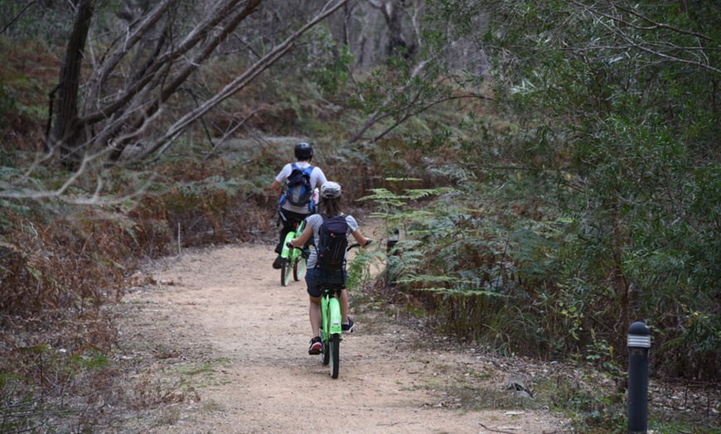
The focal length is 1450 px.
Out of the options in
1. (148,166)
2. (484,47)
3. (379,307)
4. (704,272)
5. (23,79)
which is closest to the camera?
(704,272)

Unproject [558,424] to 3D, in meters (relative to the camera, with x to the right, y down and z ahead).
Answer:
(1.56, 1.63, 11.41)

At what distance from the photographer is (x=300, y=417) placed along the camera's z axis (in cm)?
1195

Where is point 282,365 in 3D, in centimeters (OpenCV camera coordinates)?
(-85, 161, 1570)

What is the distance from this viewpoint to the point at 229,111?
4847cm

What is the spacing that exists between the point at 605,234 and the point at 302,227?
483 centimetres

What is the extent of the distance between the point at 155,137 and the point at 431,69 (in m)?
24.3

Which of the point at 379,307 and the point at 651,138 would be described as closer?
the point at 651,138

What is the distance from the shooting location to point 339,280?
575 inches

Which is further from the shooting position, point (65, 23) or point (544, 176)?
point (65, 23)

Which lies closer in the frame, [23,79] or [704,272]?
[704,272]

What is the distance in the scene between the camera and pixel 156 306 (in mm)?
21297

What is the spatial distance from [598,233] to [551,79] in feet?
5.06

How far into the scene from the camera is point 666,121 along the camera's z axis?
1470 centimetres

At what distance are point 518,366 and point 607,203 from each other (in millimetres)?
3305

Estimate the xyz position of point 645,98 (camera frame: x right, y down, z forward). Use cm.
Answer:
(276, -115, 1410)

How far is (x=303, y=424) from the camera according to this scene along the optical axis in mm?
11570

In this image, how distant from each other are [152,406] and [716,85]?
229 inches

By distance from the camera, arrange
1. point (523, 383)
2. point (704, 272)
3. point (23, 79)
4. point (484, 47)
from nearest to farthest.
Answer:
point (704, 272) < point (523, 383) < point (484, 47) < point (23, 79)

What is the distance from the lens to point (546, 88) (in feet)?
45.5

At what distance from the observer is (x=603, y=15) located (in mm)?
12711

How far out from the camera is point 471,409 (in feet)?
41.1

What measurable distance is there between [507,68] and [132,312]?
668cm
